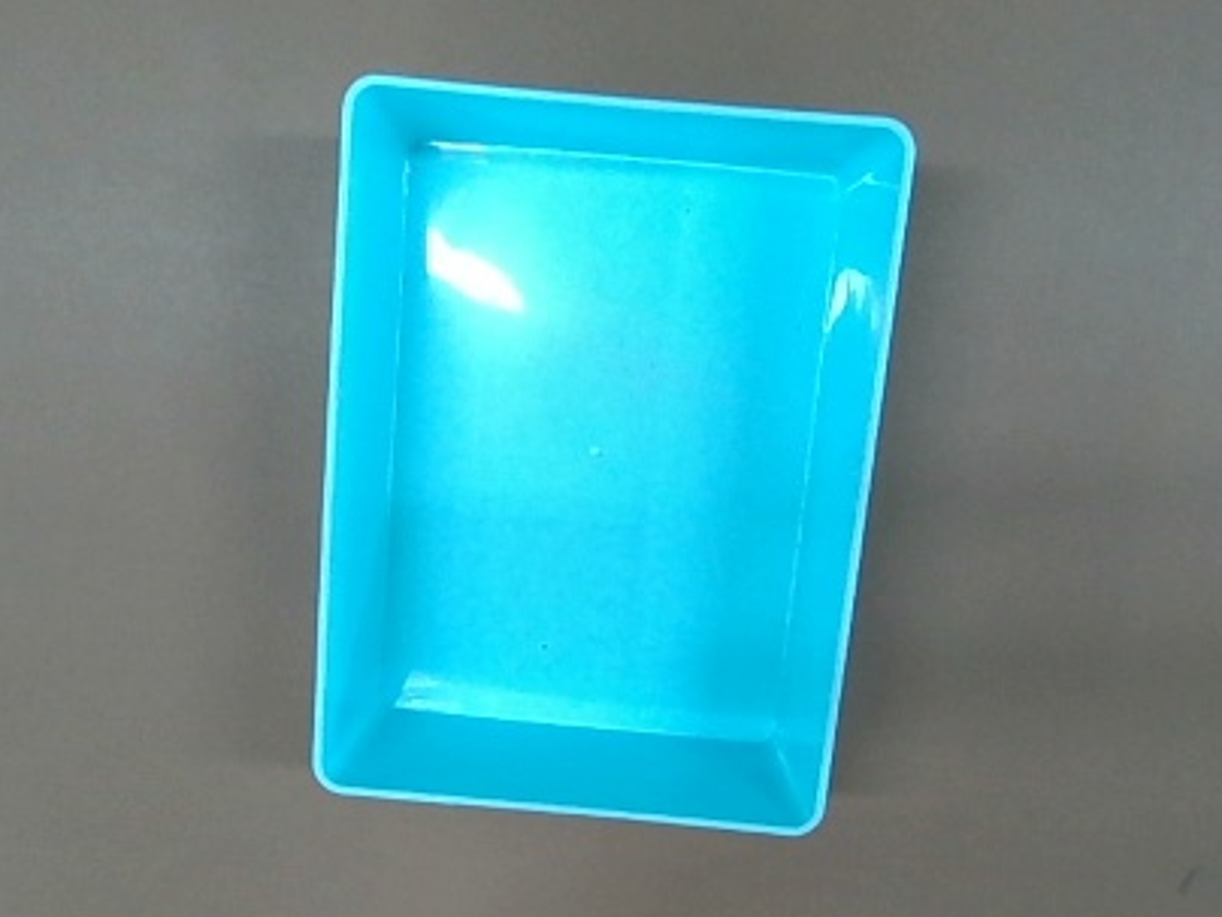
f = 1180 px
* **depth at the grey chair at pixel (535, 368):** no grey chair in this image
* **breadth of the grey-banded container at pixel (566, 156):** can't see any grey-banded container
* **the blue container at pixel (603, 455) measured width:** 245 mm
